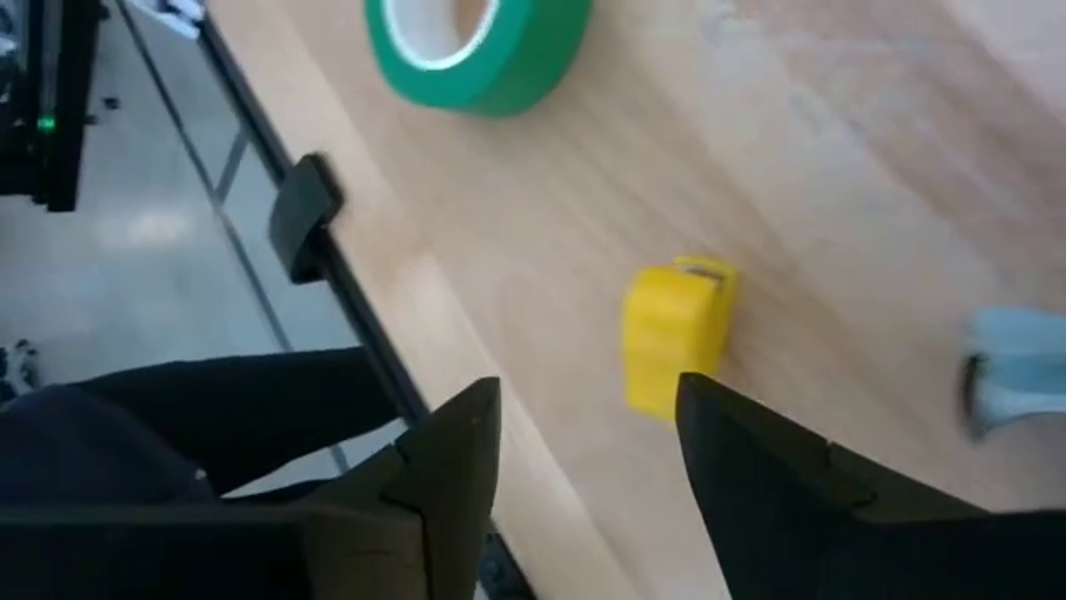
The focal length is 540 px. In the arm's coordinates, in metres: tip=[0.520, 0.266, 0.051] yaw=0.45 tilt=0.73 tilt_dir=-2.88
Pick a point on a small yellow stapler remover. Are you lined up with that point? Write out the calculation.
Small yellow stapler remover: at (675, 335)
Going straight down, the gripper lands at: (641, 366)
Offset right in the image ≈ 0.008 m
Offset up in the image ≈ 0.010 m
Image right, in the arm's axes = (cos(yaw), sin(yaw)) = (cos(0.45), sin(0.45)) = (0.900, 0.435)
Image up, in the arm's axes = (-sin(yaw), cos(yaw)) = (-0.435, 0.900)
Move = offset right × image right + offset up × image up = 0.008 × (0.900, 0.435) + 0.010 × (-0.435, 0.900) = (0.003, 0.012) m
New position = tip + move = (0.520, 0.266) + (0.003, 0.012) = (0.523, 0.278) m
Length of the move = √(0.003² + 0.012²) = 0.012 m
Lined up (within 0.02 m)? 0.012 < 0.02, so yes
